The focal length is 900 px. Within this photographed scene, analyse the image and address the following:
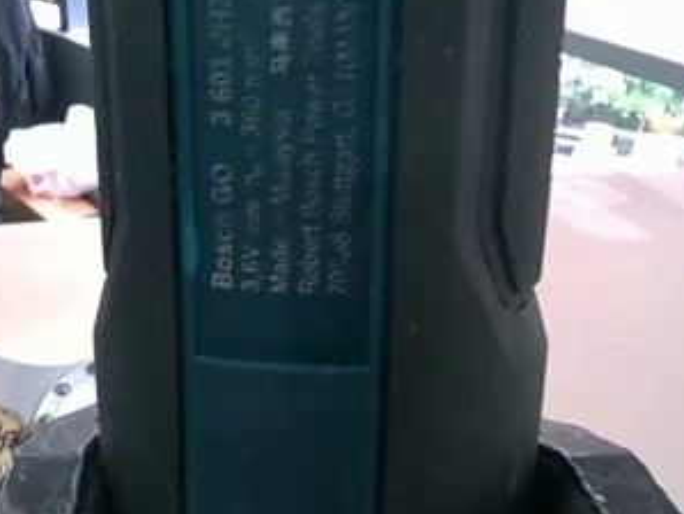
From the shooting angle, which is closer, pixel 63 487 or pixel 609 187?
pixel 63 487

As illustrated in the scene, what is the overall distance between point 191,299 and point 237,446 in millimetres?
11

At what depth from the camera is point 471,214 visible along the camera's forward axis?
6.3 cm

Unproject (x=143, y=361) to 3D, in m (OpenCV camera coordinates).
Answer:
(-0.015, 0.008, 0.065)

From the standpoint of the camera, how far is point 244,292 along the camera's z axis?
62 millimetres

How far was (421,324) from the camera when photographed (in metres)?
0.063

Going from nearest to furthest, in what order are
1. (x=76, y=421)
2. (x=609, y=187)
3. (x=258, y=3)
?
(x=258, y=3), (x=76, y=421), (x=609, y=187)

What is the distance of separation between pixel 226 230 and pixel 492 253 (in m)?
0.019

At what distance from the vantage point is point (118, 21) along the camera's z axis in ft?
0.202

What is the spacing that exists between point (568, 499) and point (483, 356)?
1.7 centimetres

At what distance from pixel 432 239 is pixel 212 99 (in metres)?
0.018

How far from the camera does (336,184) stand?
0.061 meters

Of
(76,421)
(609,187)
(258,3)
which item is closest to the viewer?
(258,3)

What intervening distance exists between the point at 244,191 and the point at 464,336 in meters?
0.018

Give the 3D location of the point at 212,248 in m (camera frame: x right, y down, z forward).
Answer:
(-0.009, -0.001, 0.062)

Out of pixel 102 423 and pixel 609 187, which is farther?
pixel 609 187

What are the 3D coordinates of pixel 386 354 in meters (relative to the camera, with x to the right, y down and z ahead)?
(0.003, 0.007, 0.063)

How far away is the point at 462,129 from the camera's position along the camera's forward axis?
0.062m

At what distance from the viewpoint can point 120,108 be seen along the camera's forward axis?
0.062 m

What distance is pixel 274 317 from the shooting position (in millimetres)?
63

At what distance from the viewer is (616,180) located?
2.618ft
